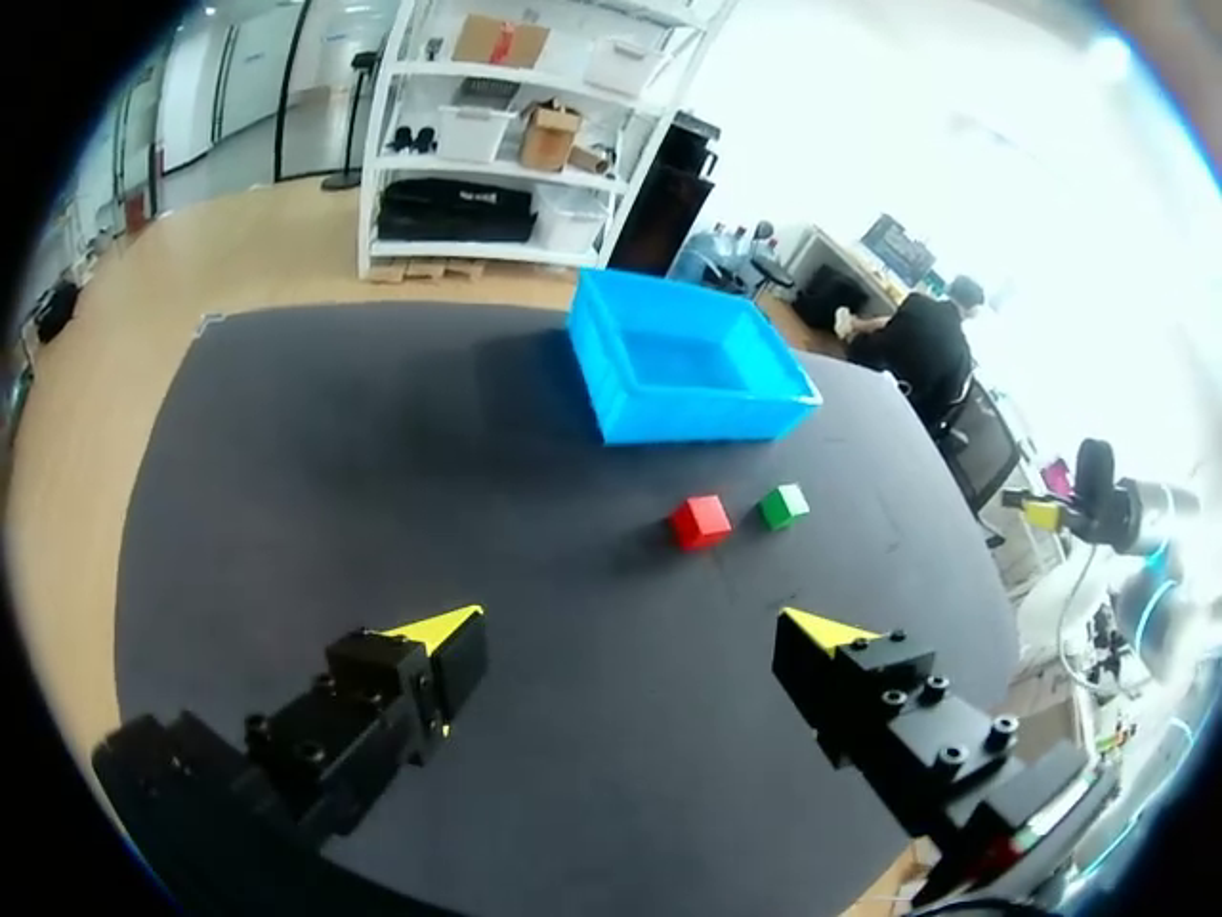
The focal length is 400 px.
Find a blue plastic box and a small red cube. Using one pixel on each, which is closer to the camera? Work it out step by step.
Blue plastic box: pixel (684, 363), depth ≈ 43.1 cm
Small red cube: pixel (701, 524), depth ≈ 28.5 cm
Depths: 28.5 < 43.1
Answer: small red cube
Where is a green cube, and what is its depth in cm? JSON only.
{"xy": [783, 505], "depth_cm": 33.2}
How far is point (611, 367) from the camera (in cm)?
29.9
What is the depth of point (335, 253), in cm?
133.1
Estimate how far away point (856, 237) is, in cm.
231.5
